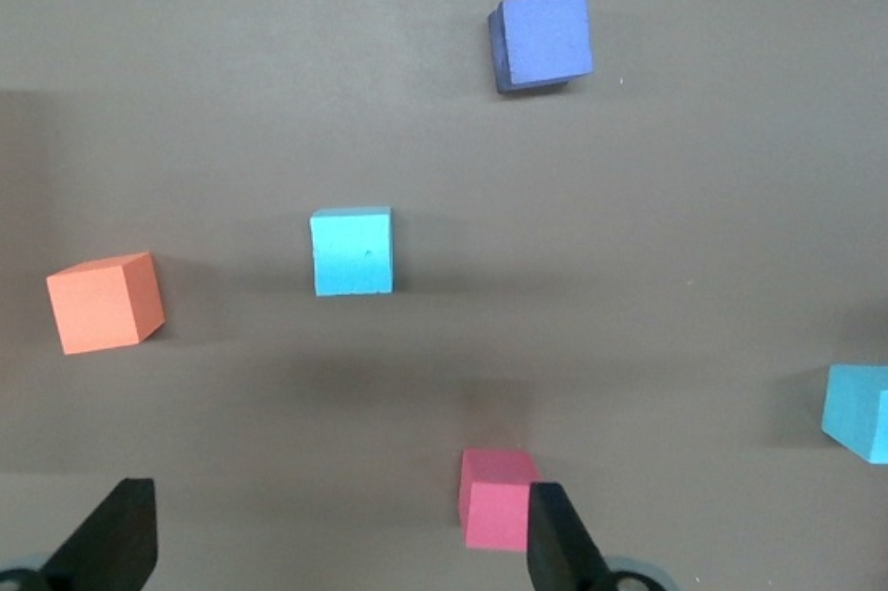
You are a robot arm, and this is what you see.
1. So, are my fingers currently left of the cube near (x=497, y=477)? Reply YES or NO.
YES
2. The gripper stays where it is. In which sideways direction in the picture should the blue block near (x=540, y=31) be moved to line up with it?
left
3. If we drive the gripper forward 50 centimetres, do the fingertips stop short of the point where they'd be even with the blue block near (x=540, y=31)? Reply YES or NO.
NO
